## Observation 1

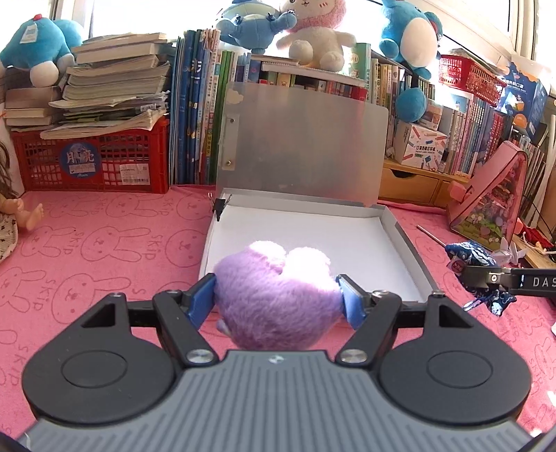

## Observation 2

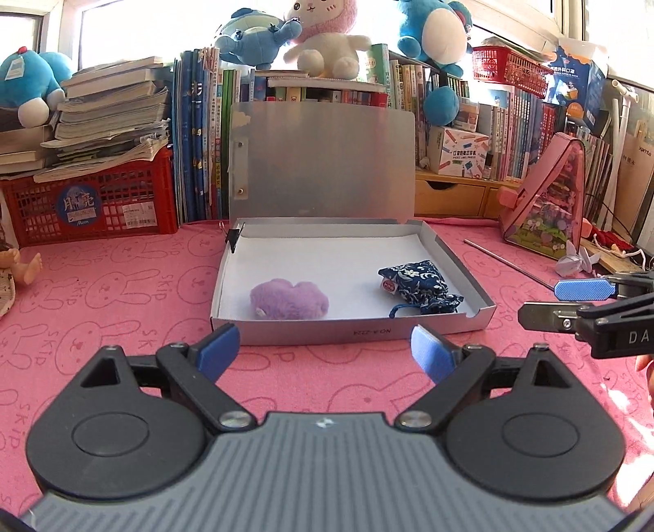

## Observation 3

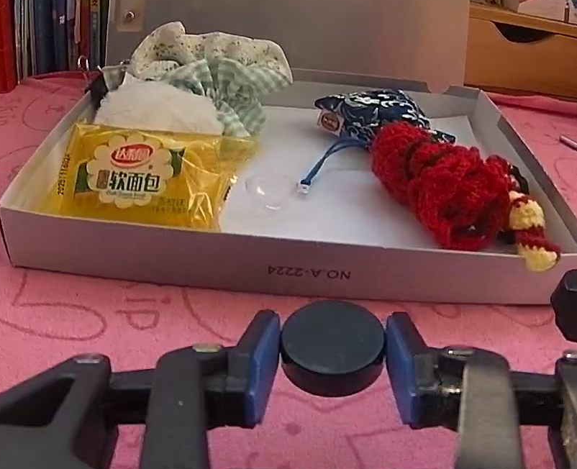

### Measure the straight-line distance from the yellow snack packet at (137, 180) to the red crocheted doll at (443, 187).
About 152 millimetres

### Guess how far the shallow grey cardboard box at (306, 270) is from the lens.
About 237 millimetres

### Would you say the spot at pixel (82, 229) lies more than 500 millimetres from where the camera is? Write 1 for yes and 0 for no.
0

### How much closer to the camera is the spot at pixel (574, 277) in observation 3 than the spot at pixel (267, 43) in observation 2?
233 millimetres

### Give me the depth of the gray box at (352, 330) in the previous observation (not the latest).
About 278 millimetres

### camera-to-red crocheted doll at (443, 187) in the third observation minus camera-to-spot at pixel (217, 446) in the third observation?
About 84 millimetres

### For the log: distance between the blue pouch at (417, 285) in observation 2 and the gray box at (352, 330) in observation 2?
About 95 millimetres

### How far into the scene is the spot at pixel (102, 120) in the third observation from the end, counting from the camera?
About 327 millimetres

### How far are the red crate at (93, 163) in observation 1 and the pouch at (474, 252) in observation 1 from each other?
About 588 millimetres

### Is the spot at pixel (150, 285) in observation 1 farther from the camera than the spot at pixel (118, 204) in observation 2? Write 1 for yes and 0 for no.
0

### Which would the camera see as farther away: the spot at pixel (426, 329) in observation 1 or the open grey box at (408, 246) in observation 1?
The open grey box at (408, 246) in observation 1

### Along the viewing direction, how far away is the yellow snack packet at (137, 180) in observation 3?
About 242 millimetres

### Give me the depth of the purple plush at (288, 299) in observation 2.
About 287 millimetres

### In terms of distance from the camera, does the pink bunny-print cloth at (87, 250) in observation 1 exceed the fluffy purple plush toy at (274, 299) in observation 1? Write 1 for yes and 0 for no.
1

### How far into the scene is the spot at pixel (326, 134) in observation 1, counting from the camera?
About 459 millimetres

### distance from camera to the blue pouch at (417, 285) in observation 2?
About 322 millimetres

